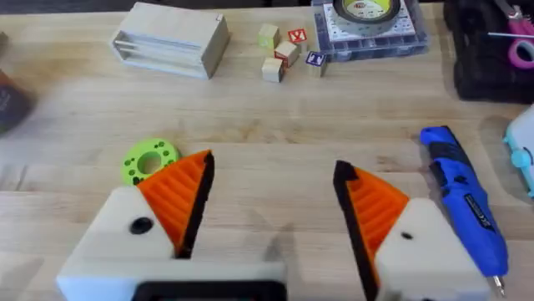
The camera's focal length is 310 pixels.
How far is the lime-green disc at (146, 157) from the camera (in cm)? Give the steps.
Real span ≈ 8.5 cm
Opposite edges: (121, 172), (171, 143)
Apparent span = √((171 - 121)² + (172 - 143)²) = 58 px
Distance from the camera = focal length · real span / apparent span = 310 · 8.5 / 58 = 45.4 cm
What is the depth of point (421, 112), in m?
0.492
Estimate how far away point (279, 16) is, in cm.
61.6
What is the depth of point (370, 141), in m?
0.477
